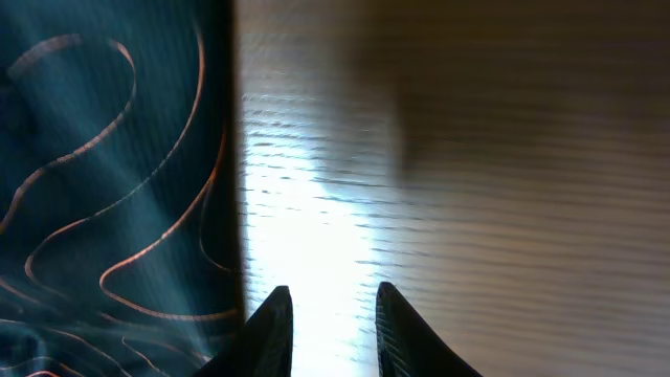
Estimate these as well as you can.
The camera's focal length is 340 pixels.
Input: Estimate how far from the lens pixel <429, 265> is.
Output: 128 millimetres
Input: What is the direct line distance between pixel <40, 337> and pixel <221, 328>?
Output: 99 millimetres
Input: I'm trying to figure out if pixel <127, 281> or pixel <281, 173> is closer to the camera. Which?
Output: Pixel <281, 173>
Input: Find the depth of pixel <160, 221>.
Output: 130 millimetres
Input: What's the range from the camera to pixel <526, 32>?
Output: 94 millimetres
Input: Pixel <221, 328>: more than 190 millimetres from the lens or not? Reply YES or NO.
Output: NO
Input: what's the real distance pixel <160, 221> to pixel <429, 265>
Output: 104 millimetres
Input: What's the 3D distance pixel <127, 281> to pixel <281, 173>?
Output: 86 millimetres
